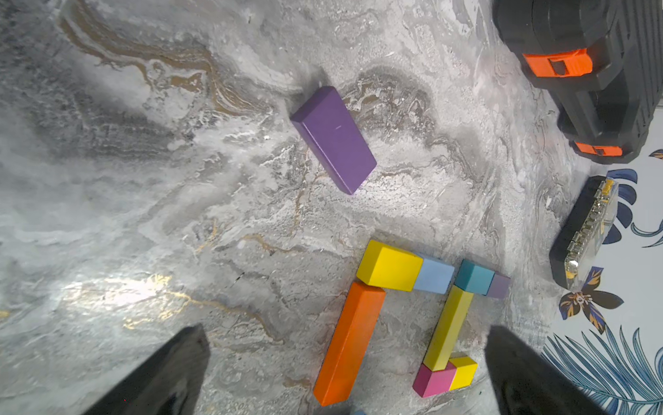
What's the z-distance of the spot at pixel (262,29) from the camera? Tell me briefly.
Looks like 5.7 in.
What's the z-distance of the spot at pixel (174,362) from the camera? Tell me briefly.
Looks like 3.4 in.
What's the z-distance of the spot at pixel (30,91) from the camera? Tell me briefly.
Looks like 4.3 in.
What's the z-distance of the spot at pixel (554,214) from the camera? Tell me briefly.
Looks like 19.1 in.
What's the z-distance of the spot at pixel (176,227) from the camera? Tell me briefly.
Looks like 6.1 in.
What's the z-distance of the spot at pixel (193,338) from the camera? Tell me briefly.
Looks like 3.8 in.
